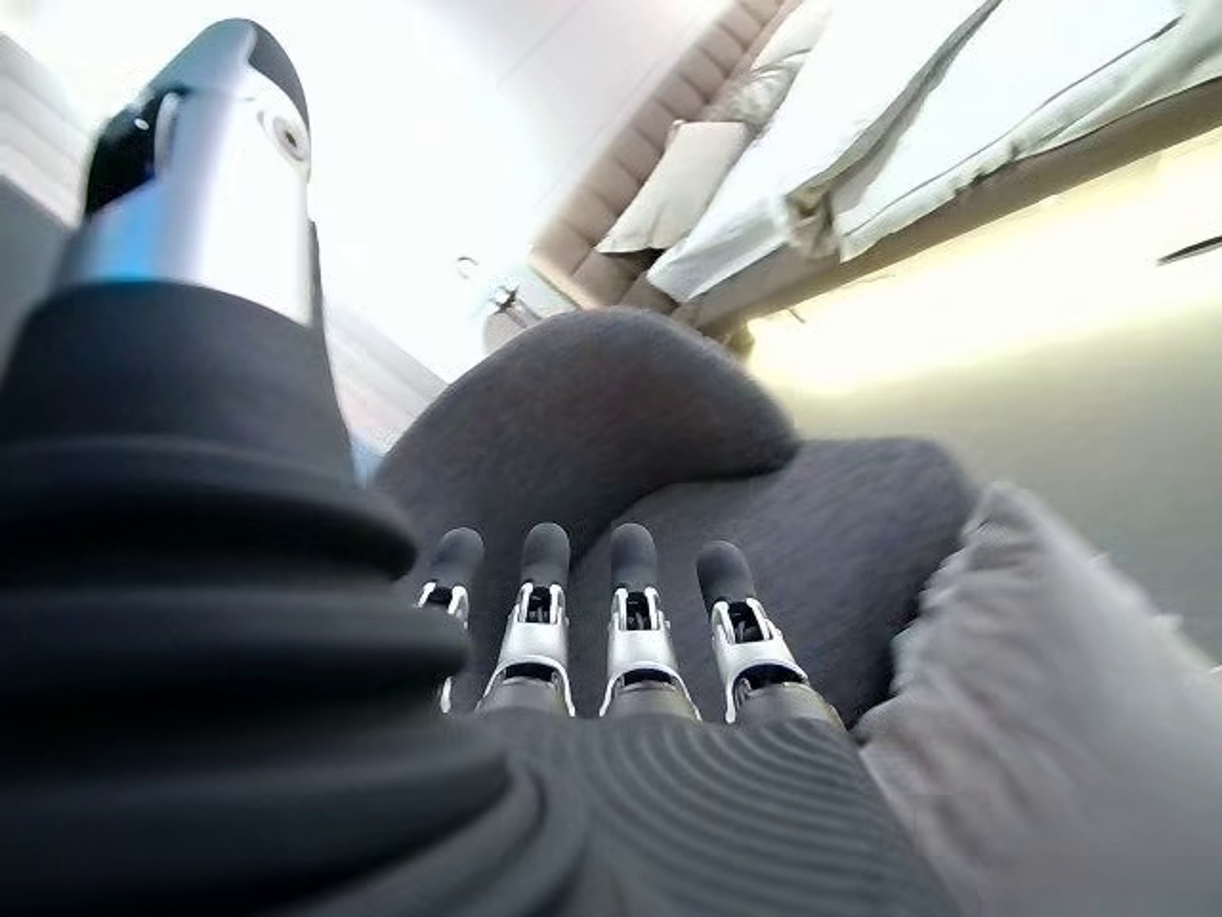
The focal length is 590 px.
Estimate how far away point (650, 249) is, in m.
2.52
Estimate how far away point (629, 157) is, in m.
2.59
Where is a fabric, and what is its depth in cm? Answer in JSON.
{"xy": [799, 33], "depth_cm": 259.9}
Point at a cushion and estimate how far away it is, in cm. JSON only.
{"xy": [707, 148], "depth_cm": 242.1}
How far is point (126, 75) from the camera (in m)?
1.90
